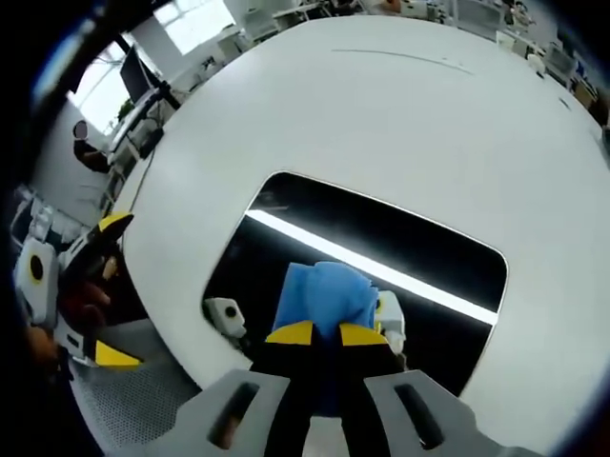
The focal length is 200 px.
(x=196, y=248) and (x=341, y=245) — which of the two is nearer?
(x=341, y=245)

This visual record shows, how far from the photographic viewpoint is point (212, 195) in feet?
0.703

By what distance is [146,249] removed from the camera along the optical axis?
22.7cm

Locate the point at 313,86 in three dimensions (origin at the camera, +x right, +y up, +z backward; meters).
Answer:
(-0.006, 0.226, -0.250)

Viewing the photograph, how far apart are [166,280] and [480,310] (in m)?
0.318

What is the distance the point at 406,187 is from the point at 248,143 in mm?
197

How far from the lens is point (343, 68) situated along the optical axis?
0.842ft

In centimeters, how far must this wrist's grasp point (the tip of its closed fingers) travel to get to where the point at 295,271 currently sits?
3.9

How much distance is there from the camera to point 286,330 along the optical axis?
93 millimetres

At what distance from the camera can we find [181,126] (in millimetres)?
356

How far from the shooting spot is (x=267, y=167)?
0.204m

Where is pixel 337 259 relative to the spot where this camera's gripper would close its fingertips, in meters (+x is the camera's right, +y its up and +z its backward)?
(0.004, 0.036, -0.016)

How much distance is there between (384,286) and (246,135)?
0.248m

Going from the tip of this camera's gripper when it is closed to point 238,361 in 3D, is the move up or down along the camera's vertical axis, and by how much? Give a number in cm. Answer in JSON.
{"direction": "down", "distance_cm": 5.6}

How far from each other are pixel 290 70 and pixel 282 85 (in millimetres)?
67

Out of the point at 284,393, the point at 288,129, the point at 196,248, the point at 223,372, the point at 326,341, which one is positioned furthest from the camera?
the point at 288,129

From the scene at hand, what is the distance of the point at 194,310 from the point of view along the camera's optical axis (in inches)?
6.57

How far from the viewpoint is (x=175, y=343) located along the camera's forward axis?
159mm

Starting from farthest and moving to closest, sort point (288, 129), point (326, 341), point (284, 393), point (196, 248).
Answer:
point (288, 129) > point (196, 248) > point (326, 341) > point (284, 393)

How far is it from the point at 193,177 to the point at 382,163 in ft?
0.826

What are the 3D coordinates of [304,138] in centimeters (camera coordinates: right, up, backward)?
(-1.4, 10.4, -20.5)

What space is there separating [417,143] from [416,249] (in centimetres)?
11.1

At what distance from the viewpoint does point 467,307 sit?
10.4 cm

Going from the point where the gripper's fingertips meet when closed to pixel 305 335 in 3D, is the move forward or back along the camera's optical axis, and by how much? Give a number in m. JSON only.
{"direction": "back", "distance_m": 0.040}

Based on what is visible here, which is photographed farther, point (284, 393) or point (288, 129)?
point (288, 129)

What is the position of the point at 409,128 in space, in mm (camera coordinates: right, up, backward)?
(98, 111, -176)

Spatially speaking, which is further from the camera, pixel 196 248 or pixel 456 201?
pixel 196 248
